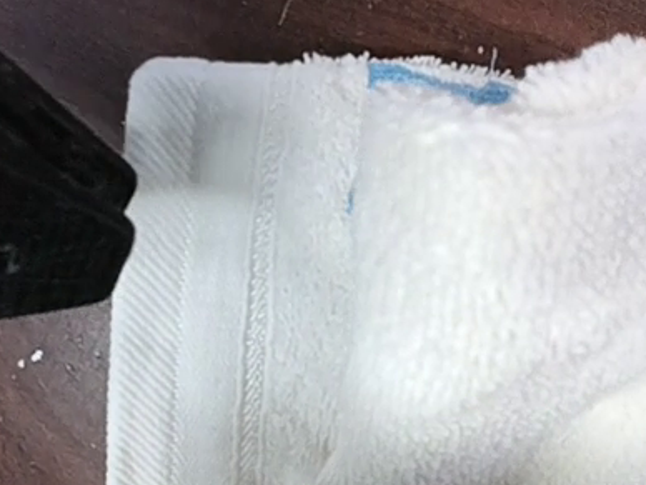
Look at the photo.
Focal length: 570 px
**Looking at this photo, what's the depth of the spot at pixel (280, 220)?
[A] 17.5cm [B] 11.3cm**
[B]

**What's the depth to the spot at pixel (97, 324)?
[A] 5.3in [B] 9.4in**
[A]

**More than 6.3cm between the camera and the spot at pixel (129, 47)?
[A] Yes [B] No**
[A]

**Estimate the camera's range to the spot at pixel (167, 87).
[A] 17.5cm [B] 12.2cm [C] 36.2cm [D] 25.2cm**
[B]

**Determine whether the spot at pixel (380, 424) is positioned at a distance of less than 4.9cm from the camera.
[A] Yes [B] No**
[B]

